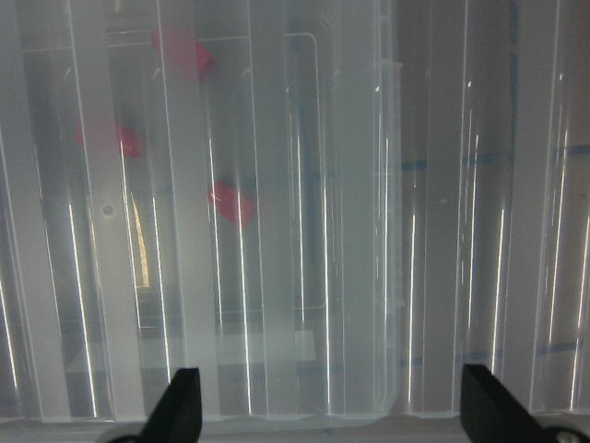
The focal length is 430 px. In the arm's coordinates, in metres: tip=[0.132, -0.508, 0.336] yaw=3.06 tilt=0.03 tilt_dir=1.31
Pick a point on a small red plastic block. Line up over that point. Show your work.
Small red plastic block: pixel (206, 62)
Where the gripper would land: (314, 272)
Offset right in the image ≈ -0.075 m
Offset up in the image ≈ 0.154 m
Image right, in the arm's axes = (cos(yaw), sin(yaw)) = (cos(3.06), sin(3.06)) = (-0.997, 0.082)
Image up, in the arm's axes = (-sin(yaw), cos(yaw)) = (-0.082, -0.997)
Move = offset right * image right + offset up * image up = -0.075 * (-0.997, 0.082) + 0.154 * (-0.082, -0.997) = (0.062, -0.160) m
Goal = tip + move = (0.132, -0.508) + (0.062, -0.160) = (0.194, -0.668) m
Length of the move = sqrt(0.062^2 + (-0.160)^2) = 0.172 m
Lined up already (within 0.02 m)? 0.172 >= 0.02, so no
